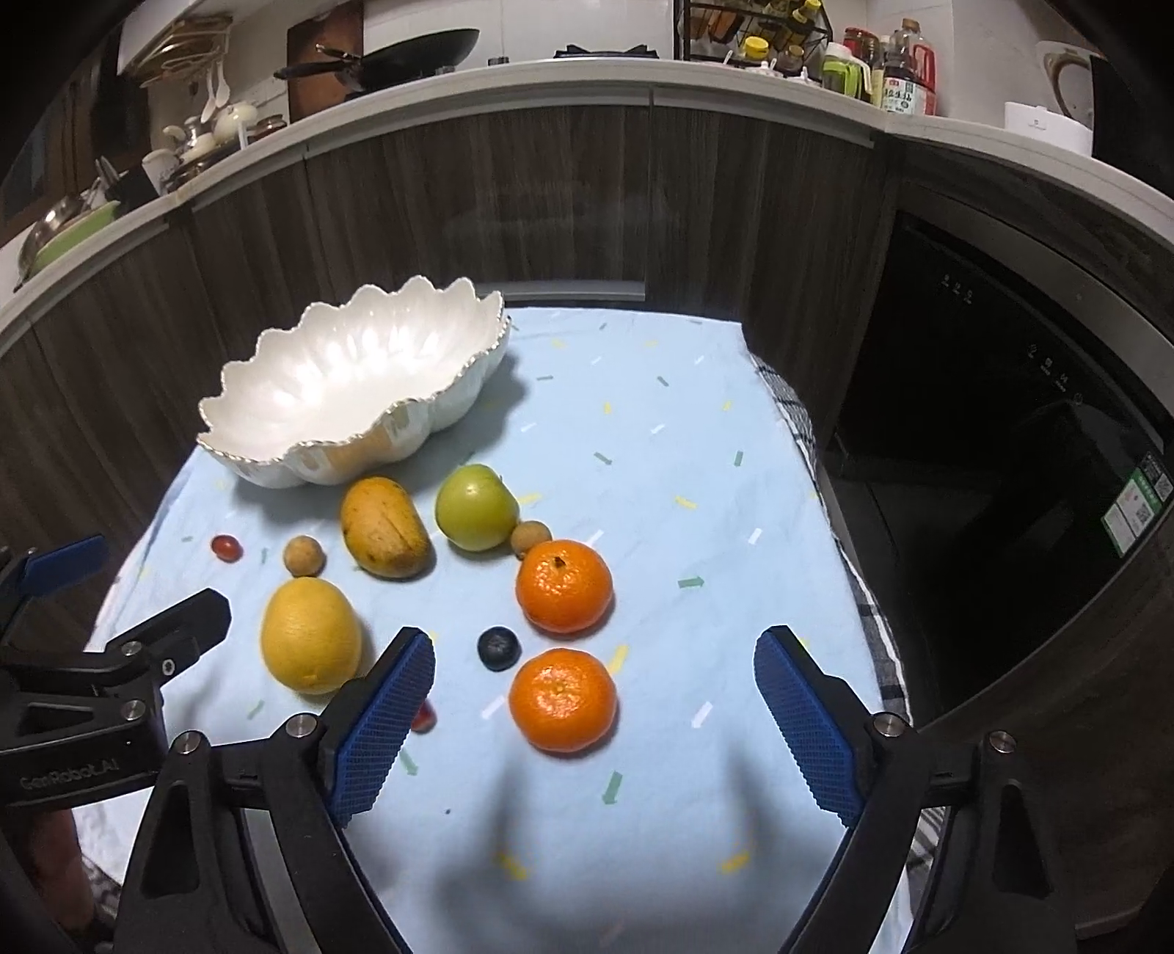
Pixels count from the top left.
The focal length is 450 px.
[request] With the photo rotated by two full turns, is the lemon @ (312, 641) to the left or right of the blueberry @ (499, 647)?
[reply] left
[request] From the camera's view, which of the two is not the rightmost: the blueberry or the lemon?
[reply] the lemon
